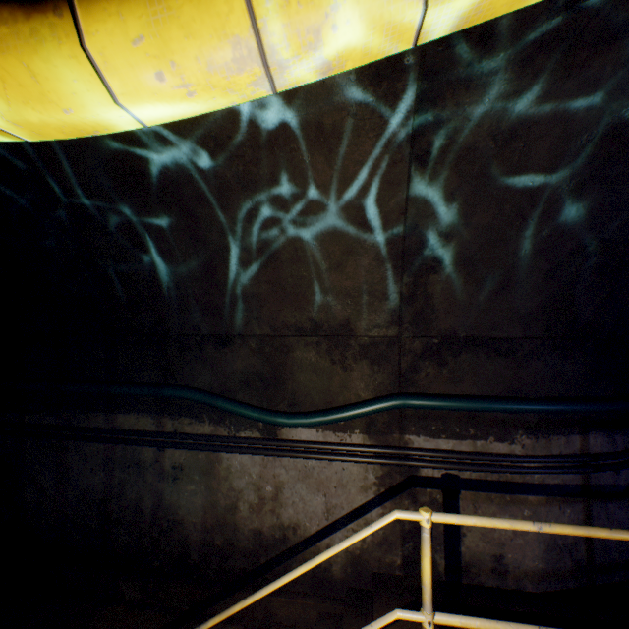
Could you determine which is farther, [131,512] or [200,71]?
[131,512]

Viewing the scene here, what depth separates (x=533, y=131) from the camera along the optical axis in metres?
2.10

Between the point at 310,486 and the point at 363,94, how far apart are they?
3383 mm

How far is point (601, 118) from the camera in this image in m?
2.01

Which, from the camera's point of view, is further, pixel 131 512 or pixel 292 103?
pixel 131 512

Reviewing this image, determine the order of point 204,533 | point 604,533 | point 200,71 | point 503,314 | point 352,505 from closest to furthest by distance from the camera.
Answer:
point 200,71 → point 604,533 → point 503,314 → point 352,505 → point 204,533

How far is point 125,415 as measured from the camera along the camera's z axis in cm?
358

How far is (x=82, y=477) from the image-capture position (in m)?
3.61

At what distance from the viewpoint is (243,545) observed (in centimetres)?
324

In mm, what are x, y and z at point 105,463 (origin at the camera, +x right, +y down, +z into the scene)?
(-2377, 1695, 3580)

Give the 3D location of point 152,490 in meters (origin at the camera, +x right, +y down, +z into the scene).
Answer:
(-1.78, 1.94, 3.46)

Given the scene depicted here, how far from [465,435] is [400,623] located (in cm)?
156

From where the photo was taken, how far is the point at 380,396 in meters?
3.13

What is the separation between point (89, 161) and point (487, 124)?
305cm

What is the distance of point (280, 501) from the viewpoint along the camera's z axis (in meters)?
3.22

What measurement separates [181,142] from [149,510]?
369 centimetres

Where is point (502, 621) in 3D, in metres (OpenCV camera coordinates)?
(0.97, 1.58, 1.62)

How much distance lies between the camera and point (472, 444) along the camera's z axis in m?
2.97

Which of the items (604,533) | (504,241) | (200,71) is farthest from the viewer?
(504,241)

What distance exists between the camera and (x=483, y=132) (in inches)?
84.0

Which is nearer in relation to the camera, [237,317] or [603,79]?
[603,79]

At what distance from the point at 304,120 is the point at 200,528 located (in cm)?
395

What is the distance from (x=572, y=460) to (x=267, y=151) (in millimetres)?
3751
